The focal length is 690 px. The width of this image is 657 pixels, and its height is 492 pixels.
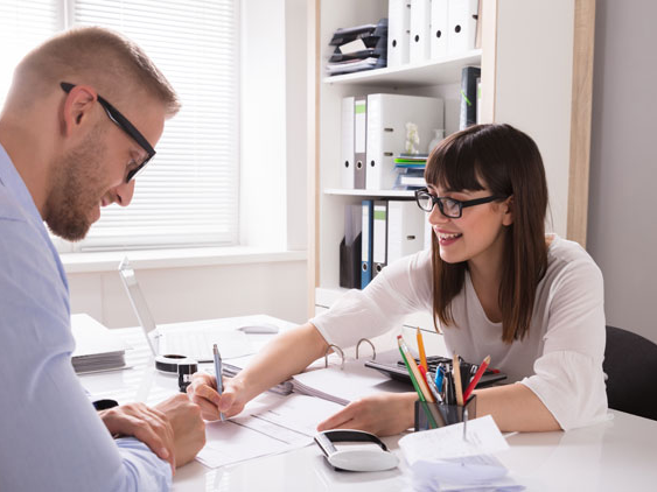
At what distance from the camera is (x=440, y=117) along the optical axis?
2.75 metres

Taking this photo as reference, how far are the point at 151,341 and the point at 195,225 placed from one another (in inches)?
82.3

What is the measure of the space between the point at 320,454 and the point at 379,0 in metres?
2.30

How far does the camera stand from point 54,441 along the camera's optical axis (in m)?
0.70

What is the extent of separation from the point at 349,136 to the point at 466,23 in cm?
70

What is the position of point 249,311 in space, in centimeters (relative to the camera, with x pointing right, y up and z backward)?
(-41, -34, -351)

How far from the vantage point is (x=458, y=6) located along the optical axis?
2.31 m

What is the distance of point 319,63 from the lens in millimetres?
2751

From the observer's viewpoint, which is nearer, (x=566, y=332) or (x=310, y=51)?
(x=566, y=332)

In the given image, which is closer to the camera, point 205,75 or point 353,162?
point 353,162

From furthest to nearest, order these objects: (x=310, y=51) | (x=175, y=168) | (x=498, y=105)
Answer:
(x=175, y=168) > (x=310, y=51) > (x=498, y=105)

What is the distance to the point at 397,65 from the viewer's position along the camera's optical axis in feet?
8.44

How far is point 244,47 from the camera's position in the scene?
3767mm

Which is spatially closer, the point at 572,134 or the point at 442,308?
the point at 442,308

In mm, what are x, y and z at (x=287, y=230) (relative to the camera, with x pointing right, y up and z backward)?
(-214, 82, -3566)

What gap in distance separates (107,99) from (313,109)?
1.87 m

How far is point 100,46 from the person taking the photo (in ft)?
3.18

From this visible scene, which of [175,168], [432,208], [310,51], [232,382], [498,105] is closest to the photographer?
[232,382]

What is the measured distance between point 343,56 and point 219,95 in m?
1.19

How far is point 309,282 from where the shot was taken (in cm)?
291

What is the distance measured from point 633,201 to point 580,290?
1.08 meters

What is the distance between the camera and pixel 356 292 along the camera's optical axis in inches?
68.3

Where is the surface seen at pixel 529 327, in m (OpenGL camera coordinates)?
(0.43, -0.17, -1.49)
